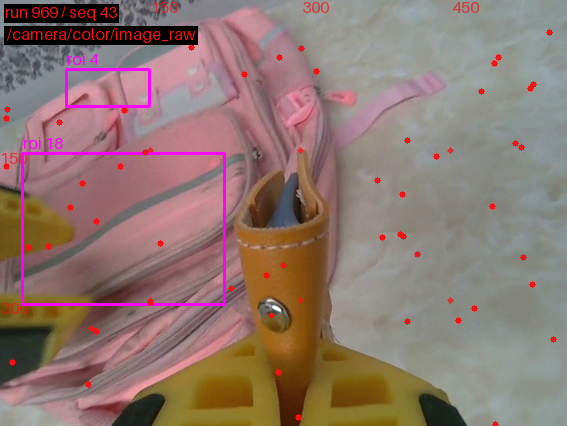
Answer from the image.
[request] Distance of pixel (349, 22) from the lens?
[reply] Looks like 16.7 in.
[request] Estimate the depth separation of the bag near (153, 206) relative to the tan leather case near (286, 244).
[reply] By about 8.9 in.
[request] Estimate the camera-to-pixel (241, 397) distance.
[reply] The depth is 2.8 in.
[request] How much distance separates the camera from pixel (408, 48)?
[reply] About 14.5 in from the camera.
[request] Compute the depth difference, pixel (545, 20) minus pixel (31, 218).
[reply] 3.7 in.
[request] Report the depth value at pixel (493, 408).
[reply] The depth is 7.9 in.
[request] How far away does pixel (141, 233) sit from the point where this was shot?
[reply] Looks like 10.8 in.
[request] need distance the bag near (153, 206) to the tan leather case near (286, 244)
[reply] Just about 9.8 in.
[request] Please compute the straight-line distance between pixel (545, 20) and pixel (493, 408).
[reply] The distance is about 12.9 in.
